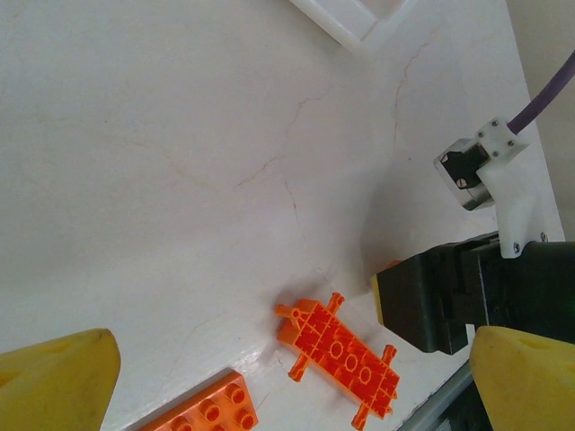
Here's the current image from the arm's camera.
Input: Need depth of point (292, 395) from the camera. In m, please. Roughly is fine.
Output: about 0.23 metres
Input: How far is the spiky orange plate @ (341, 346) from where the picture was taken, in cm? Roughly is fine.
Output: about 23 centimetres
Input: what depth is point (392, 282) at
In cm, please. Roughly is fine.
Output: about 23 centimetres
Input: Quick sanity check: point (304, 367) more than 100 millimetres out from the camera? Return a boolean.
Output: true
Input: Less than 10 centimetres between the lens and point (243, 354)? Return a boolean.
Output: false
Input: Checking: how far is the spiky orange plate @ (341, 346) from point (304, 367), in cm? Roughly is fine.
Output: about 3 centimetres
